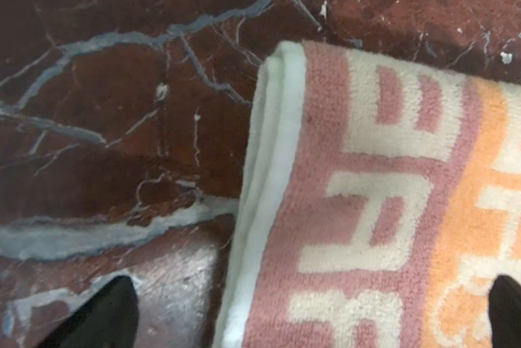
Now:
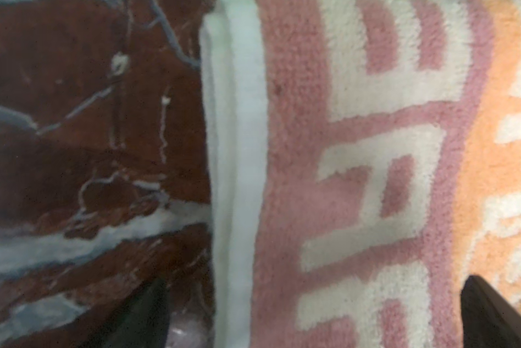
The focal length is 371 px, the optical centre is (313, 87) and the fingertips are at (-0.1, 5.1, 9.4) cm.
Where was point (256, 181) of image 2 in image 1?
[280, 183]
